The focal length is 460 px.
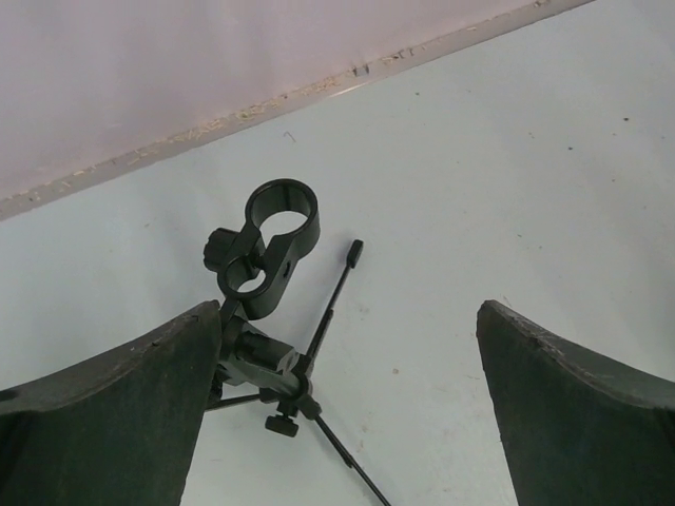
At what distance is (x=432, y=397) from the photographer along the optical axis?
0.333m

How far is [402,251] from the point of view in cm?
37.2

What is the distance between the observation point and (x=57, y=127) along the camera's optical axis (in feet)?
1.182

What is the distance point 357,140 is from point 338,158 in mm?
25

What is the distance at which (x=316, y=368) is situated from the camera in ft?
1.125

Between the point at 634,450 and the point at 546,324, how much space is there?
310 millimetres

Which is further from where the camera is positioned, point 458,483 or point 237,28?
point 237,28

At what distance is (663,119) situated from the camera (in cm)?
40.8

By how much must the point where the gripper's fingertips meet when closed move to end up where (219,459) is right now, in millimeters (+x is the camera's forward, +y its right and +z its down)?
(174, -87, 127)

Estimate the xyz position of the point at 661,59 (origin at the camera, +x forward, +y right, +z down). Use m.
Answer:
(0.431, 0.319, -0.190)

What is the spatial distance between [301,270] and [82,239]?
185 millimetres

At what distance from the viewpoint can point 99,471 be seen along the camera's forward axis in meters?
0.081

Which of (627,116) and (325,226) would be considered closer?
(325,226)

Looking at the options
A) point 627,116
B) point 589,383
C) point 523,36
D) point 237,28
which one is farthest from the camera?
point 523,36

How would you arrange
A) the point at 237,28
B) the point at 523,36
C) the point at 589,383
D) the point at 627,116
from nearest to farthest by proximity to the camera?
1. the point at 589,383
2. the point at 237,28
3. the point at 627,116
4. the point at 523,36

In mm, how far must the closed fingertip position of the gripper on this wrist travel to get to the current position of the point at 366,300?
212

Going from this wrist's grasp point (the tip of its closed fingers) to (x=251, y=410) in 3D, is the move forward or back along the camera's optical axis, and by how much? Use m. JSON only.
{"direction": "forward", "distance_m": 0.184}

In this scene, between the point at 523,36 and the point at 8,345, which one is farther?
the point at 523,36

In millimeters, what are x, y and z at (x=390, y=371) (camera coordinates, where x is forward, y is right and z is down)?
(341, 40, 89)

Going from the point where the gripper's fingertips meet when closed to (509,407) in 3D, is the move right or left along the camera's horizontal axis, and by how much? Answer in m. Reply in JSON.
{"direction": "right", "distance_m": 0.042}

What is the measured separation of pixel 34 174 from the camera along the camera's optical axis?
1.287 ft

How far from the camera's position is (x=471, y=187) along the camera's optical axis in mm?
390

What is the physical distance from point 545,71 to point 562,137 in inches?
2.98

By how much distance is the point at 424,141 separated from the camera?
40.6 centimetres

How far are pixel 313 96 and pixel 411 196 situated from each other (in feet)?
0.450

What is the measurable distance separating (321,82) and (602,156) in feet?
0.876

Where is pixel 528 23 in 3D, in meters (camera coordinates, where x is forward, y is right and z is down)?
(0.453, 0.195, -0.234)
